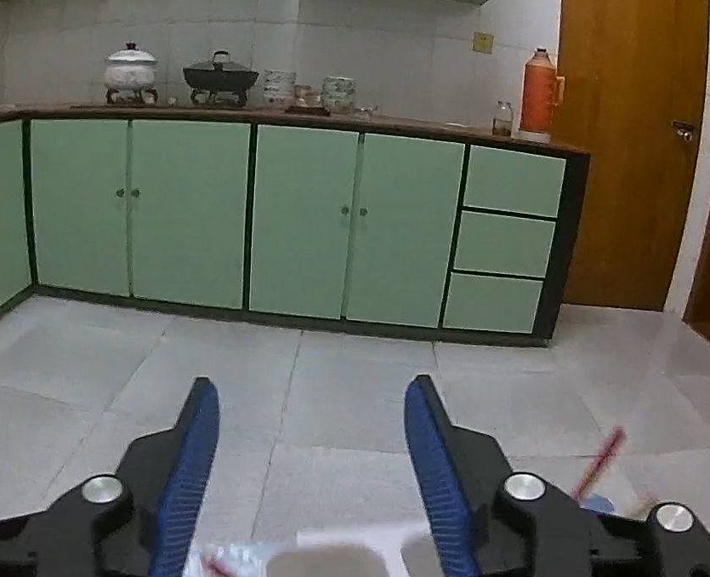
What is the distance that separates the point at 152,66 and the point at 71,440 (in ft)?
4.835

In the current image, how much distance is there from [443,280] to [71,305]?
1474 mm

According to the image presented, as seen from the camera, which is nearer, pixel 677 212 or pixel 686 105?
pixel 686 105

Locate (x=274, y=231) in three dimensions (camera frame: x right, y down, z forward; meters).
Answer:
(-0.286, -0.200, 1.830)

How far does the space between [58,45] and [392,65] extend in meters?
1.624

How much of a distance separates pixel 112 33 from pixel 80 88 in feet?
1.019

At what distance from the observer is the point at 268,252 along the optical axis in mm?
1859

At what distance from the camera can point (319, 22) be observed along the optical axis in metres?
2.043

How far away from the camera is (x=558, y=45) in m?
2.074

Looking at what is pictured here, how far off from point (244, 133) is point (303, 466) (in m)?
1.104

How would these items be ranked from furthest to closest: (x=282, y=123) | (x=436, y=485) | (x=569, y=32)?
(x=569, y=32)
(x=282, y=123)
(x=436, y=485)

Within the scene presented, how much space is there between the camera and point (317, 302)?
75.98 inches

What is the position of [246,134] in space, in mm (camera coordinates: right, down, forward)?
(-369, -524, 1703)

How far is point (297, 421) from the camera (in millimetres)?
1428

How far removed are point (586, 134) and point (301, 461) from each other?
1.942m

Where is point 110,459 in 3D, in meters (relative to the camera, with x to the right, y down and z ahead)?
(-0.600, 0.436, 1.151)

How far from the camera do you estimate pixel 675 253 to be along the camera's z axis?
2.442 metres

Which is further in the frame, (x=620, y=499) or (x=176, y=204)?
(x=176, y=204)

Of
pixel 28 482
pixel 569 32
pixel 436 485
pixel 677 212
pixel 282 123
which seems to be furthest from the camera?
pixel 677 212

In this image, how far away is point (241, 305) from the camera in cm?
193.9

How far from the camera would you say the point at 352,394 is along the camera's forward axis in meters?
1.587

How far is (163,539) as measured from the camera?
0.074m
